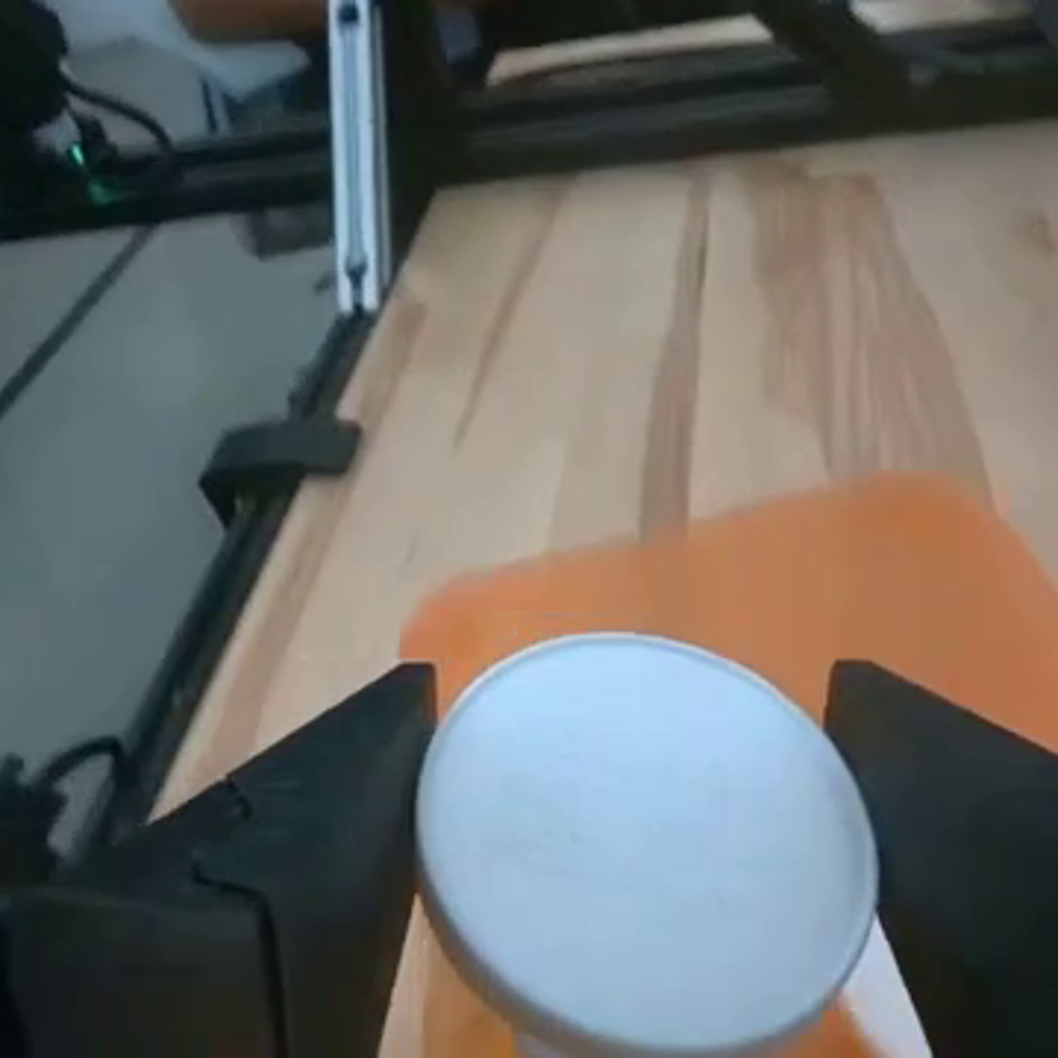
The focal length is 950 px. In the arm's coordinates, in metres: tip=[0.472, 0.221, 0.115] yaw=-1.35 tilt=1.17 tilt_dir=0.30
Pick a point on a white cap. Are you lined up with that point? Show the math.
White cap: at (648, 771)
Spot straight below the gripper: (635, 694)
Gap right in the picture ≈ 0.002 m
Gap up in the picture ≈ -0.016 m
Picture right, in the arm's axes = (cos(yaw), sin(yaw)) = (cos(-1.35), sin(-1.35)) = (0.219, -0.976)
Picture up, in the arm's axes = (-sin(yaw), cos(yaw)) = (0.976, 0.219)
Move = gap right · picture right + gap up · picture up = 0.002 · (0.219, -0.976) + (-0.016) · (0.976, 0.219) = (-0.015, -0.005) m
Target = tip + move = (0.472, 0.221) + (-0.015, -0.005) = (0.457, 0.216) m
Length of the move = √((-0.015)² + (-0.005)²) = 0.016 m
Lined up (within 0.02 m)? 0.016 < 0.02, so yes
